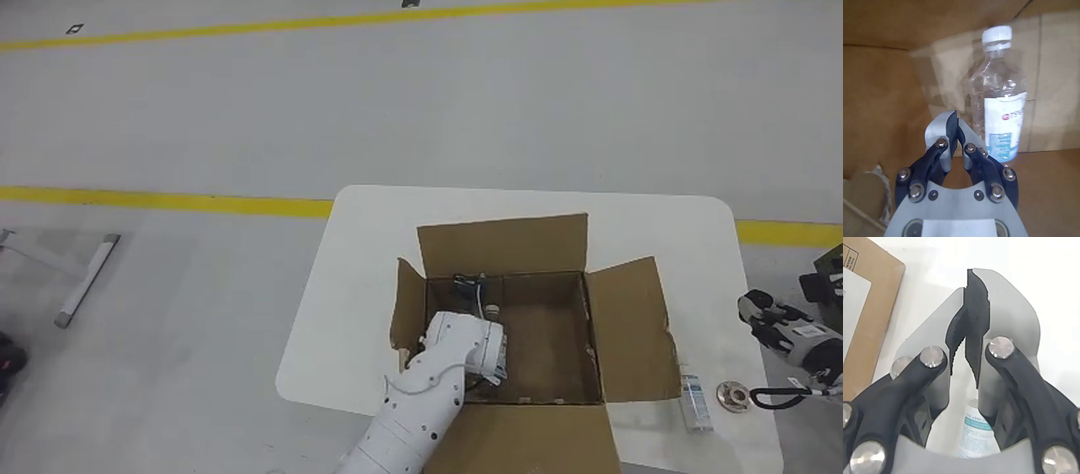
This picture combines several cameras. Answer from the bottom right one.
1. depth from camera for pixel [933, 257]
Tell me briefly.
Relative to the camera, pixel [933, 257] sits at a depth of 38.8 centimetres.
2. Depth estimate for the small bottle at [974, 430], please. Tell me briefly.
Measured from the camera, the small bottle at [974, 430] is 34.8 centimetres away.
3. Give me the range from the camera to pixel [937, 283]. Tell me briefly.
In camera coordinates, pixel [937, 283] has a depth of 38.2 centimetres.
4. What is the true 3D distance from the small bottle at [974, 430] to pixel [885, 253]? Tell me briefly.
From the small bottle at [974, 430] to pixel [885, 253] it is 26.5 centimetres.
5. Distance of pixel [1061, 284] from camera < 60 centimetres?
Yes.
6. Need the farther of pixel [1077, 358] and pixel [913, 323] from the camera. Tell me briefly.
Of pixel [1077, 358] and pixel [913, 323], the one sitting further away is pixel [913, 323].
7. At what distance from the camera does pixel [1032, 241] appear? Tell me briefly.
Pixel [1032, 241] is at a depth of 33.2 centimetres.
